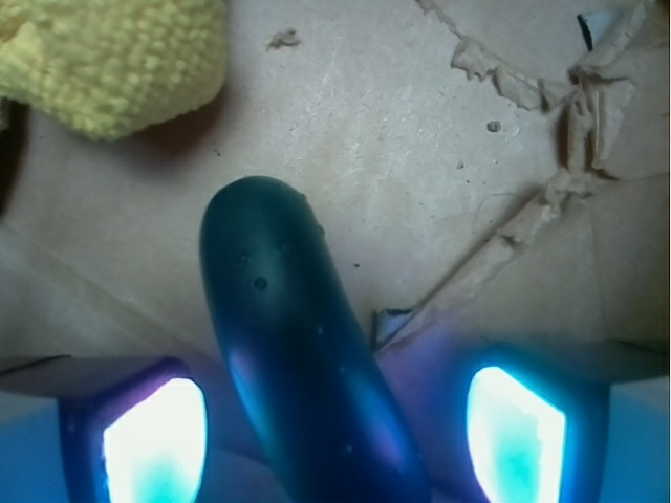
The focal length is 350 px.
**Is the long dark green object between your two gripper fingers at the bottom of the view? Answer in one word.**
Yes

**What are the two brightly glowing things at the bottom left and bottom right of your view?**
Your gripper's fingers

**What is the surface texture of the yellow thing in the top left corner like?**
Bumpy and knobbly

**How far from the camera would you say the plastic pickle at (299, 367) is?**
2.1 in

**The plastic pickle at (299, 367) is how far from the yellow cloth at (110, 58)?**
2.0 in

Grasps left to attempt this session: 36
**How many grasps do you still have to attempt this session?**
36 grasps

